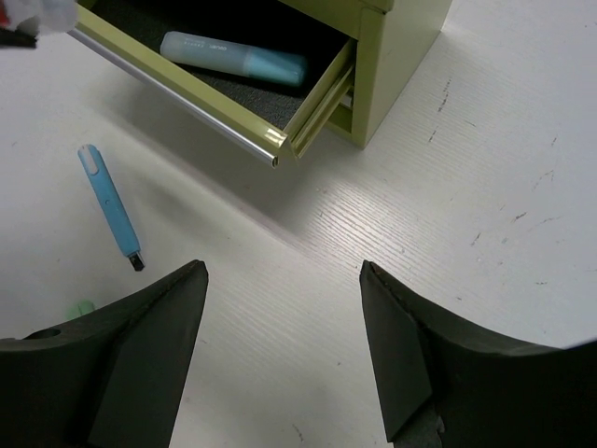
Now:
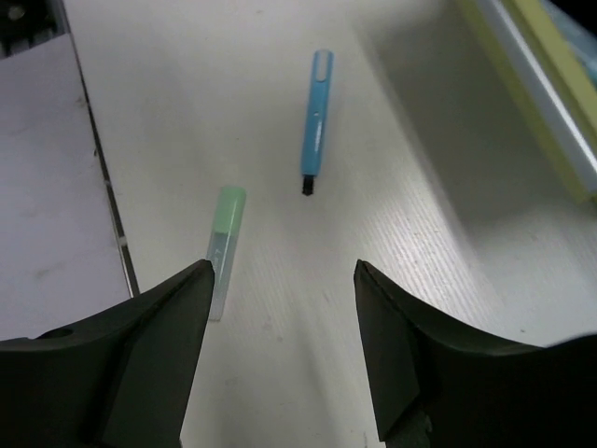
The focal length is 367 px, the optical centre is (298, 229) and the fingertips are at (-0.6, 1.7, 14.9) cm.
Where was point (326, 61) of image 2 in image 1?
[90, 155]
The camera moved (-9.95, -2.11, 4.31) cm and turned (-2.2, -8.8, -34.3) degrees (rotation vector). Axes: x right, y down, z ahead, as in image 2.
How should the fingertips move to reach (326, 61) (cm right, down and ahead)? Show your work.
Match in image 1: (90, 155)
Lens distortion: small
Corrected for the turn = (90, 155) rotated by (2.2, 8.8, 34.3) degrees = (230, 62)
Disparity in x = 230 - 326 = -96 px
Pixels from centre = 230 - 298 = -68 px
Depth = (focal length * move right - pixels from centre * move ahead) / disparity = (367 * (-9.95) - (-68) * 4.31) / (-96) = (-3651.65 - (-293.08)) / (-96) = -3358.57 / (-96) = 35.0 cm
Right of the camera ~ 2.6 cm
Down from the camera ~ -16.2 cm
From the fingertips = (right, down, depth) - fingertips = (2.6, -16.2, 35.0) - (-0.6, 1.7, 14.9) = (3.2, -17.9, 20.1) cm
Between the fingers? no
